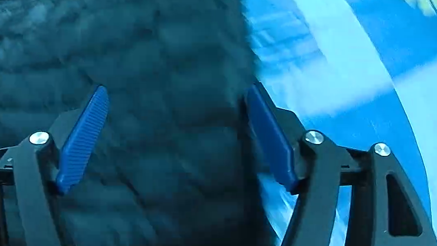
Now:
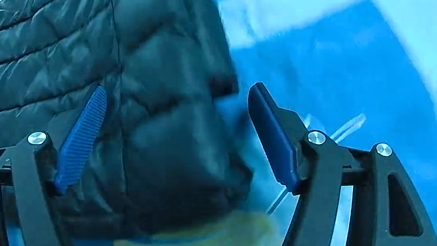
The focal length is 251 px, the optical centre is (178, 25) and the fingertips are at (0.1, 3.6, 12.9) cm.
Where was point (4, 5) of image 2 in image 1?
[30, 39]
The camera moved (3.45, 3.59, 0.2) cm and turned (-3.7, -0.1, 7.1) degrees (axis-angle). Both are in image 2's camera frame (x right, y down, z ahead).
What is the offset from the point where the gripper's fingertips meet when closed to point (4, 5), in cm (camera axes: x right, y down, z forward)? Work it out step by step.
Match in image 1: (30, 39)
Lens distortion: too large to triangulate
Estimated depth ≈ 19.6 cm
Right of the camera ≈ -16.6 cm
Down from the camera ≈ -2.0 cm
From the fingertips = (right, down, depth) - fingertips = (-16.6, -2.0, 19.6) - (0.1, 3.6, 12.9) = (-16.7, -5.6, 6.7) cm
Would the fingertips close on that exact spot? no
